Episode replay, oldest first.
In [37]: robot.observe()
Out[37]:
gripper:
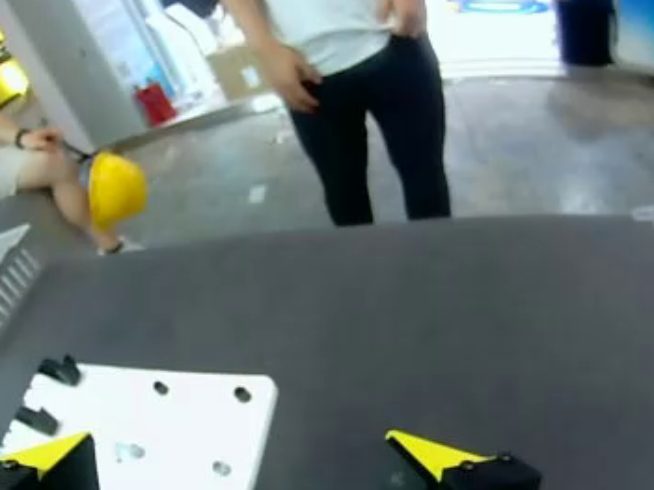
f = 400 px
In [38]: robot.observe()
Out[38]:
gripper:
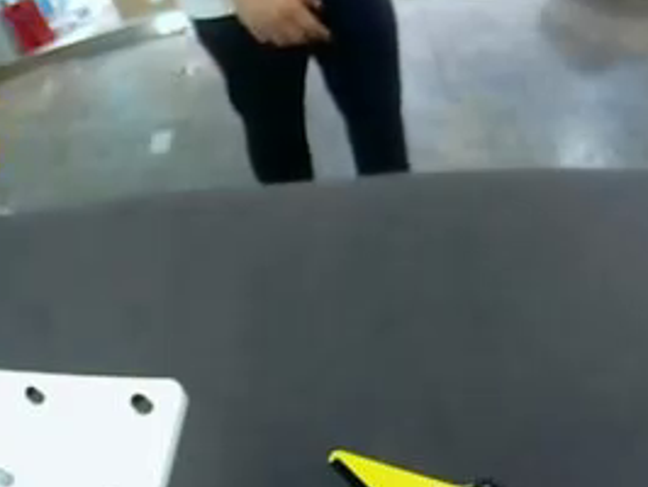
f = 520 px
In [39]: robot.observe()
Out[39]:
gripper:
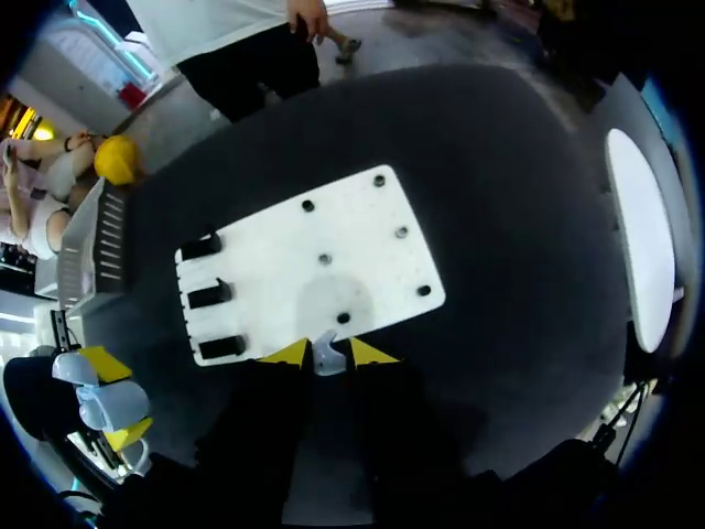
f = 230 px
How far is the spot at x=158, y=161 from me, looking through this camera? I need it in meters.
Estimated at 1.350 meters.
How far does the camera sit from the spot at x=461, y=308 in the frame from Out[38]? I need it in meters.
It's 0.302 meters away.
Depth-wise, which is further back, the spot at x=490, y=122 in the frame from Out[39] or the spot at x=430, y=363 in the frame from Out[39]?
The spot at x=490, y=122 in the frame from Out[39], by depth.
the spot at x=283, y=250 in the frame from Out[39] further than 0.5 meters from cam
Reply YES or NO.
NO
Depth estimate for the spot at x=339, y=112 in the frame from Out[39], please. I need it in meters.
Roughly 0.268 meters.
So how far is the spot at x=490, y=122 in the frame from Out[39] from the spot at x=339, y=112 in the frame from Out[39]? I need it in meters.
approx 0.211 meters
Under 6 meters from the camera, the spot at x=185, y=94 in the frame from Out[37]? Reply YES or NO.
YES
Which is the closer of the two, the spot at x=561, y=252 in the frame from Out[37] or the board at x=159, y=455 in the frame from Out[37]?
Pretty sure it's the board at x=159, y=455 in the frame from Out[37].
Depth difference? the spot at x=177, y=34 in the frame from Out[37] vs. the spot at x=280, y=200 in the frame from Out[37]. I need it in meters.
Depth difference is 0.921 meters.
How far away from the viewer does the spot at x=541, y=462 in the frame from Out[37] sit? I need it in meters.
I'd say 0.193 meters.
